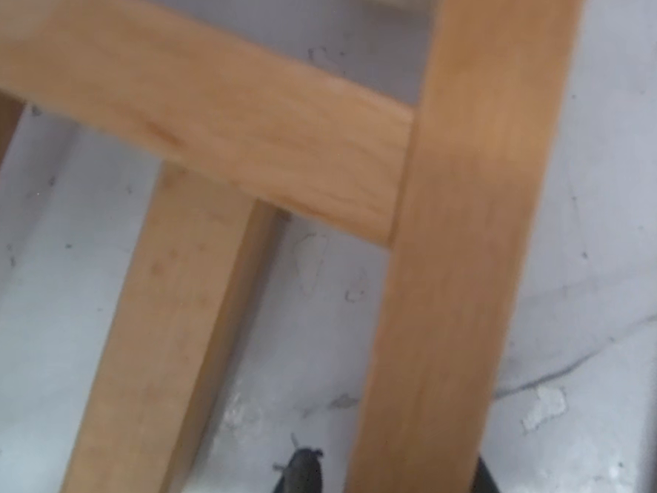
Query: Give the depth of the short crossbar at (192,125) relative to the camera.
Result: Approximately 7.0 centimeters.
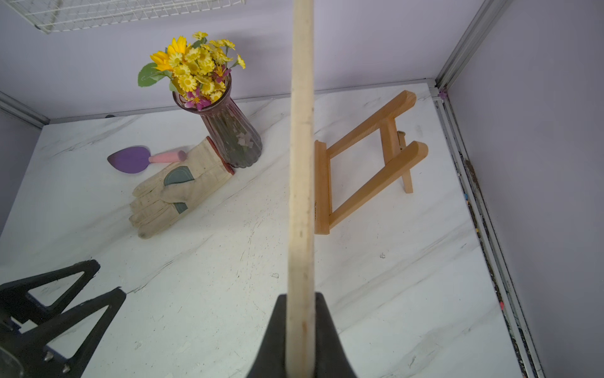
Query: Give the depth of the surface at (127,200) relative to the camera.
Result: Approximately 52.4 centimeters.
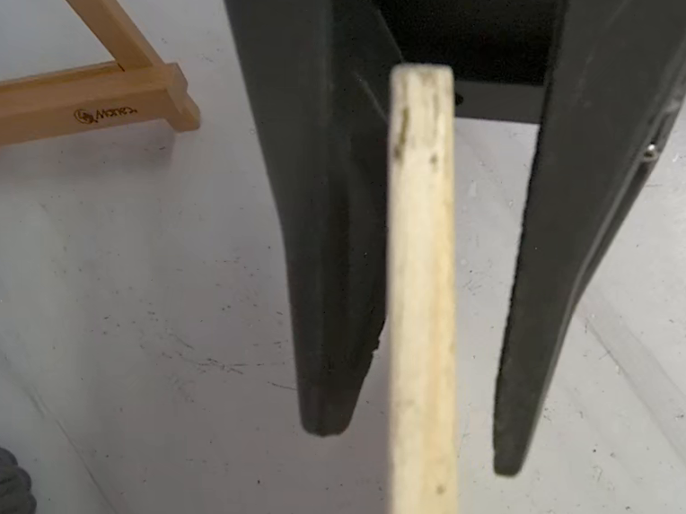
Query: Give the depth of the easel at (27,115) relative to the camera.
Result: Approximately 40.0 centimeters.
